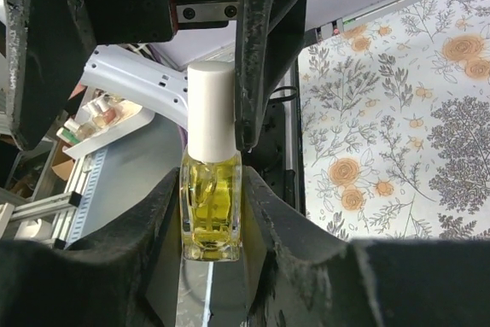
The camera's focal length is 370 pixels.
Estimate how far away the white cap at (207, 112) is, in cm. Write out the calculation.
Physical span ≈ 1.4 cm
Edges: (188, 112), (233, 112)
Span in pixels = 233 - 188 = 45 px
Distance from the camera = focal length * physical span / span in pixels = 370 * 1.4 / 45 = 11.5 cm
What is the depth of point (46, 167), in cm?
224.2
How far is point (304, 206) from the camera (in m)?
0.49
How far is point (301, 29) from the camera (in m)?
0.16
